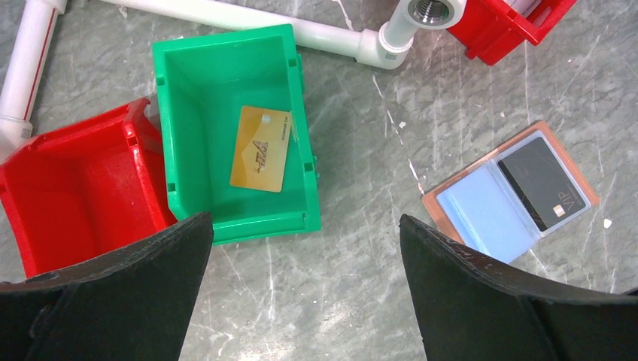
teleop here, will the gold credit card at (264, 123) fit between the pads at 4 in open?
yep
teleop here, will the dark grey credit card at (543, 187) fit between the pads at 5 in open?
yep
teleop here, will the green bin fit between the pads at 10 in open?
yep
